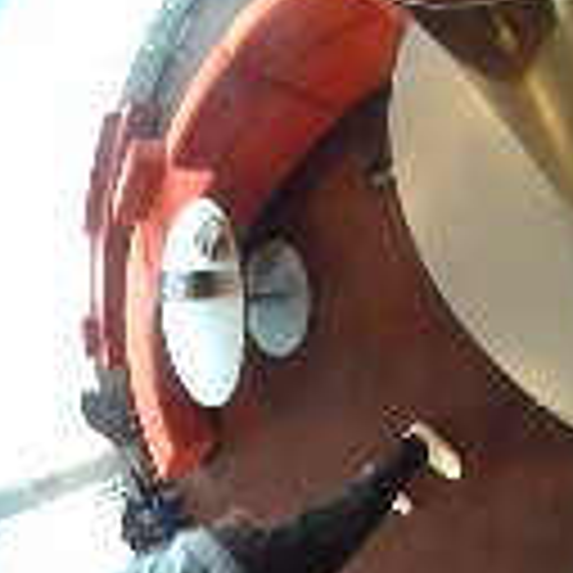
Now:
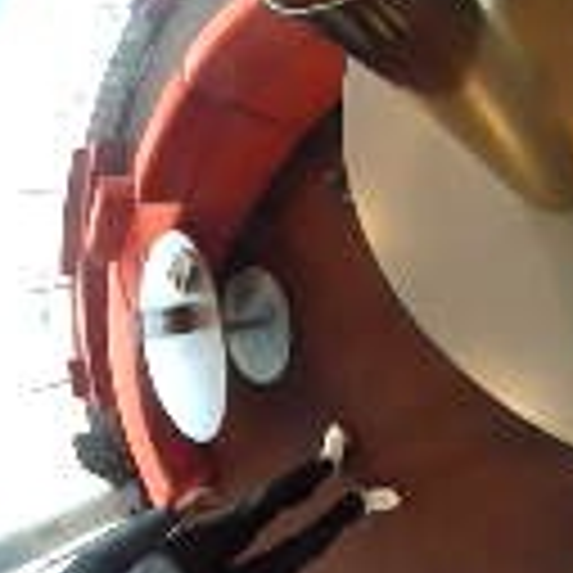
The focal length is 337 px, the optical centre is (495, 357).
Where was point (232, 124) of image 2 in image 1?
[271, 98]
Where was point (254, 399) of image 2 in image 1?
[267, 370]
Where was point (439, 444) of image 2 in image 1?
[446, 431]
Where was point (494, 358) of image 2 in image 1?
[516, 344]
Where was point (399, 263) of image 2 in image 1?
[436, 247]
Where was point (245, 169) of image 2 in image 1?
[280, 143]
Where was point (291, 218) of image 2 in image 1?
[320, 196]
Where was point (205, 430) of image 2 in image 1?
[216, 396]
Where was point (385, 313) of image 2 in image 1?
[406, 298]
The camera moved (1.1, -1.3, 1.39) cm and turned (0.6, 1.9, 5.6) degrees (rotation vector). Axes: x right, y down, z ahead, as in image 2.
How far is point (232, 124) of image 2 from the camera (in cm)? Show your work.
In image 1: (271, 98)
Lens distortion: too large to triangulate
Depth by eye ≈ 88.0 cm
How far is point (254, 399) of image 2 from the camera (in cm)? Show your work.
In image 1: (267, 370)
Lens distortion: too large to triangulate
Depth by eye ≈ 165.0 cm
